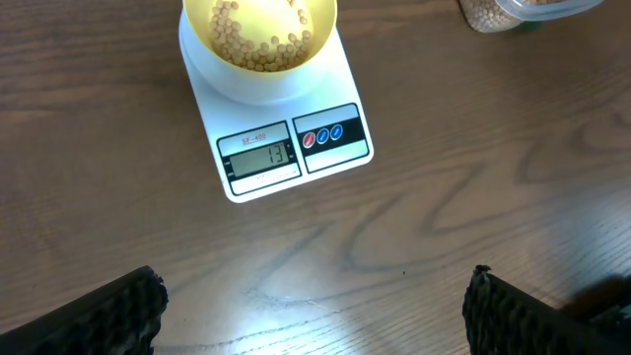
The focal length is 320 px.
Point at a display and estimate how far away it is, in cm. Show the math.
Location: (250, 162)
Endpoints: (233, 167), (286, 151)
Span in pixels = √((286 - 233)² + (167 - 151)²) = 55 px
Physical span ≈ 5.1 cm
Distance = focal length · physical span / span in pixels = 320 · 5.1 / 55 = 29.7 cm
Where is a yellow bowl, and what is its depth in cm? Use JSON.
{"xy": [259, 28], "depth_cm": 28.8}
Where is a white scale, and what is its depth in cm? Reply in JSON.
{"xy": [286, 142], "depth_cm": 30.7}
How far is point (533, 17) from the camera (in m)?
0.320
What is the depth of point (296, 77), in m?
0.291
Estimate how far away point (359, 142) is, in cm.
32.4
